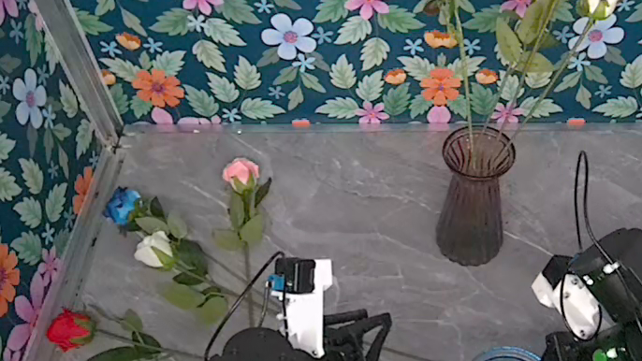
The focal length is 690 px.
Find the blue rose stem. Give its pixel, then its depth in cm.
(124, 208), 105.8 cm
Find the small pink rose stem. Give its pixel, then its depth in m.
(245, 230), 1.066 m
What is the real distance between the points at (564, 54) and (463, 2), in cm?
20.4
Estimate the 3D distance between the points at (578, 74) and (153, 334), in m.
0.798
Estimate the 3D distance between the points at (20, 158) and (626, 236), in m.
0.876
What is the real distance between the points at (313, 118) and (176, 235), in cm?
33.9
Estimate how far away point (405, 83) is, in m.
1.188
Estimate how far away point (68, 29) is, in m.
1.071
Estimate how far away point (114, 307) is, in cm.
100.1
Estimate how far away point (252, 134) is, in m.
1.236
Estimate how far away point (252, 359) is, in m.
0.539
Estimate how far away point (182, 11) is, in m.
1.076
